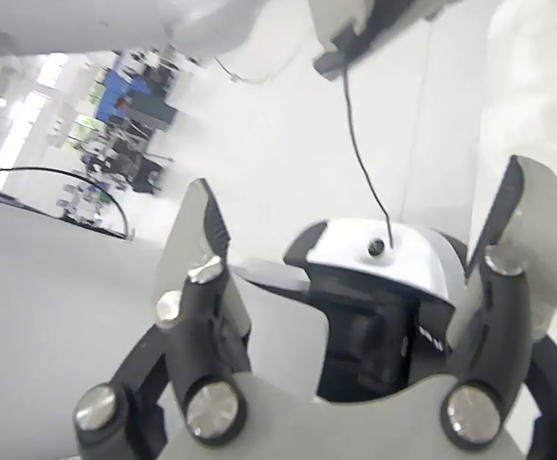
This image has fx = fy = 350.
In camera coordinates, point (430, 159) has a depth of 133.3 cm.
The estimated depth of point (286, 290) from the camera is 52.4 cm.
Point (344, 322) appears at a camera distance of 83.6 cm.
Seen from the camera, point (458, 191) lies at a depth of 121.8 cm.
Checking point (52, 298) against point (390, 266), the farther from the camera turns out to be point (390, 266).
